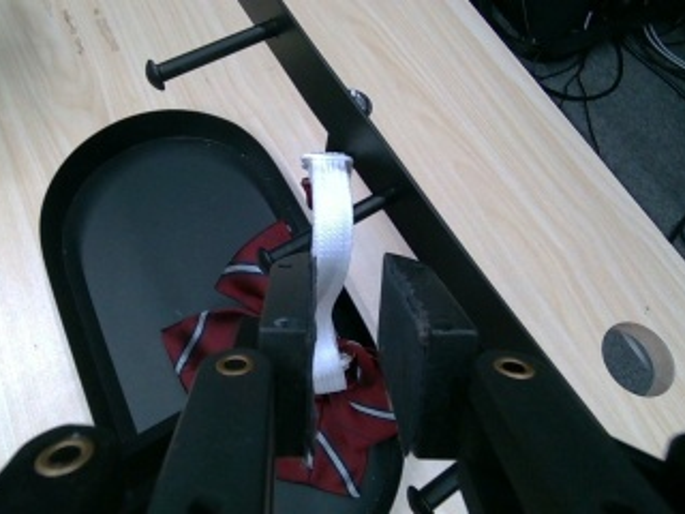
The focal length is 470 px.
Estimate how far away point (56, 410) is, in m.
0.270
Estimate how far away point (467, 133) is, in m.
0.370
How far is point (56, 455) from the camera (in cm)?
5.7
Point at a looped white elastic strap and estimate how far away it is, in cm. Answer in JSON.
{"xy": [328, 165], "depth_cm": 13.4}
